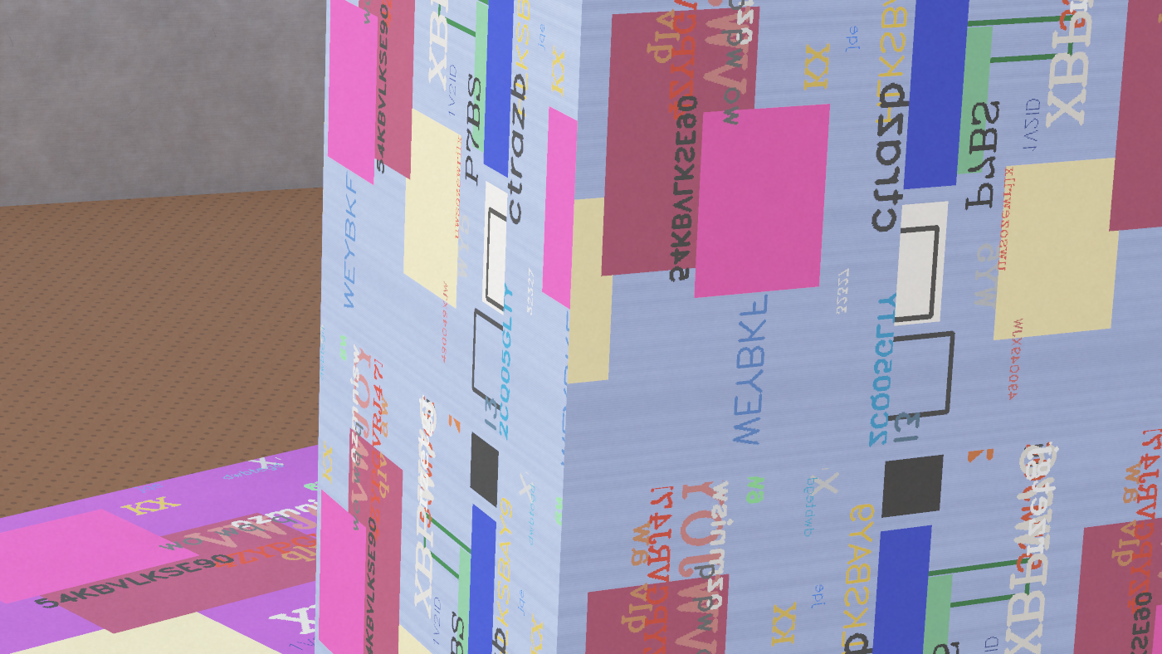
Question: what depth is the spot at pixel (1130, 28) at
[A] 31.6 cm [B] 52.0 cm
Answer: A

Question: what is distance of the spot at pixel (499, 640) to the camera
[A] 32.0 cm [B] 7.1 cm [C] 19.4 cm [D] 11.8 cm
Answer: A

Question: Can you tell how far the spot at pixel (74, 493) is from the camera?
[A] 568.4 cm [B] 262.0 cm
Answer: B

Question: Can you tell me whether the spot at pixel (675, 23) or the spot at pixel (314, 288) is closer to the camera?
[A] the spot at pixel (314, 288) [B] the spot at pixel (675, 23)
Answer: B

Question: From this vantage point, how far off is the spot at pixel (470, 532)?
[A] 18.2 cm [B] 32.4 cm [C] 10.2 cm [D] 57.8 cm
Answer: B

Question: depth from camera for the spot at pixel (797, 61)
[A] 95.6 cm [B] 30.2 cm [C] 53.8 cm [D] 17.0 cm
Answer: B

